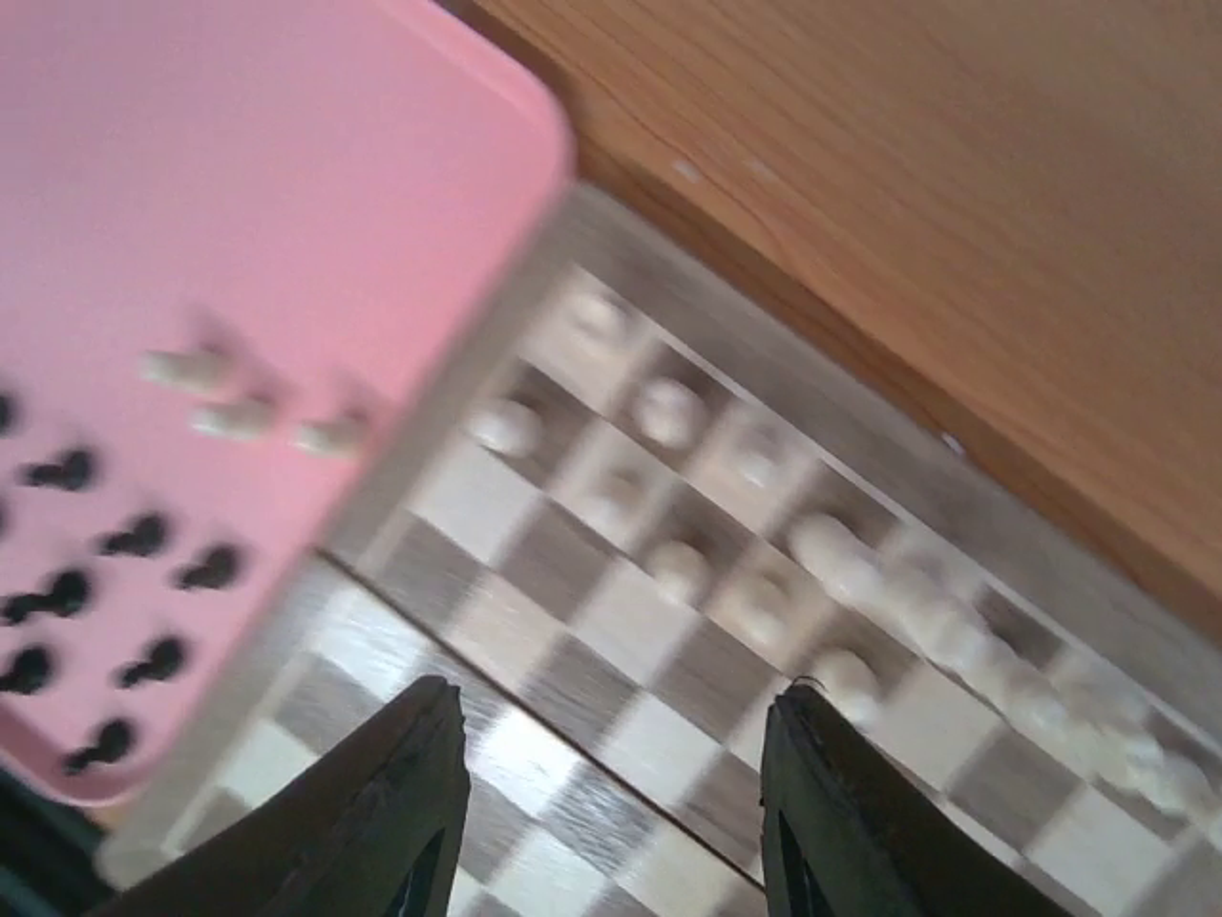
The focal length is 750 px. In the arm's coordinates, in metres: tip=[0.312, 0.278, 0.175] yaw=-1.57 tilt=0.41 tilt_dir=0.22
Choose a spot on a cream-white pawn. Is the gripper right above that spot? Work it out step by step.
Cream-white pawn: pixel (676, 564)
Spot straight below the gripper: (664, 547)
Error right in the image ≈ 0.004 m
Error up in the image ≈ -0.006 m
Image right, in the arm's axes = (cos(yaw), sin(yaw)) = (cos(-1.57), sin(-1.57)) = (0.001, -1.000)
Image up, in the arm's axes = (-sin(yaw), cos(yaw)) = (1.000, 0.001)
Move = error right * image right + error up * image up = 0.004 * (0.001, -1.000) + (-0.006) * (1.000, 0.001) = (-0.006, -0.004) m
New position = tip + move = (0.312, 0.278) + (-0.006, -0.004) = (0.306, 0.274) m
Length of the move = sqrt((-0.006)^2 + (-0.004)^2) = 0.007 m
Lined up (within 0.02 m)? 0.007 < 0.02, so yes
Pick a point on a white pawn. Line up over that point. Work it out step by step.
White pawn: pixel (506, 428)
Spot straight below the gripper: (664, 547)
Error right in the image ≈ -0.049 m
Error up in the image ≈ 0.036 m
Image right, in the arm's axes = (cos(yaw), sin(yaw)) = (cos(-1.57), sin(-1.57)) = (0.001, -1.000)
Image up, in the arm's axes = (-sin(yaw), cos(yaw)) = (1.000, 0.001)
Move = error right * image right + error up * image up = -0.049 * (0.001, -1.000) + 0.036 * (1.000, 0.001) = (0.036, 0.049) m
New position = tip + move = (0.312, 0.278) + (0.036, 0.049) = (0.348, 0.327) m
Length of the move = sqrt(0.036^2 + 0.049^2) = 0.061 m
Lined up to begin with (within 0.02 m)? 0.061 >= 0.02, so no
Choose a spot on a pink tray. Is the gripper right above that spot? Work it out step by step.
Pink tray: pixel (298, 186)
Spot straight below the gripper: (664, 547)
Error right in the image ≈ -0.129 m
Error up in the image ≈ 0.119 m
Image right, in the arm's axes = (cos(yaw), sin(yaw)) = (cos(-1.57), sin(-1.57)) = (0.001, -1.000)
Image up, in the arm's axes = (-sin(yaw), cos(yaw)) = (1.000, 0.001)
Move = error right * image right + error up * image up = -0.129 * (0.001, -1.000) + 0.119 * (1.000, 0.001) = (0.119, 0.129) m
New position = tip + move = (0.312, 0.278) + (0.119, 0.129) = (0.431, 0.407) m
Length of the move = sqrt(0.119^2 + 0.129^2) = 0.176 m
Lined up (within 0.02 m)? 0.176 >= 0.02, so no
